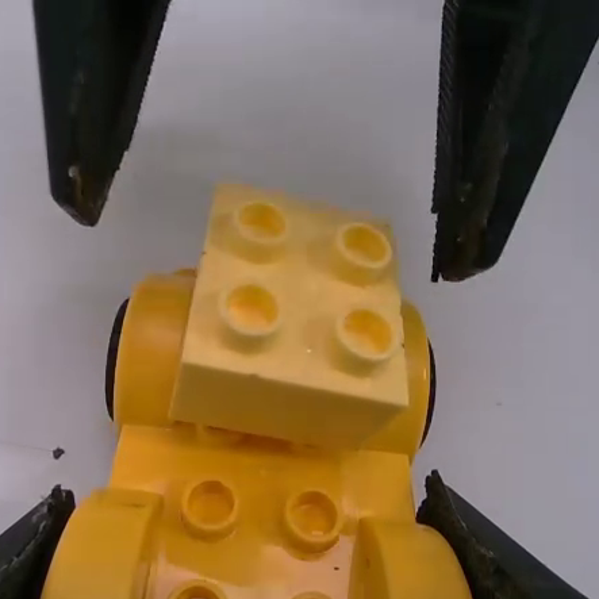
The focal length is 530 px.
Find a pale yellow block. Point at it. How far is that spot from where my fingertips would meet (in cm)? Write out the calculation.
Where the fingertips would meet: at (234, 521), depth ~ 9.5 cm
Pale yellow block: at (288, 325), depth ~ 7.8 cm
Ahead = object depth - fingertip depth = 7.8 - 9.5 = -1.7 cm
Right of the fingertips ~ 0.8 cm
Down from the fingertips ~ -3.5 cm
Total distance = sqrt(ahead**2 + right**2 + down**2) = sqrt((-1.7)**2 + 0.8**2 + (-3.5)**2) = 4.0 cm
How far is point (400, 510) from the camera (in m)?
0.089
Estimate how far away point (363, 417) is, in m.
0.078
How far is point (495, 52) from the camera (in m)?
0.096
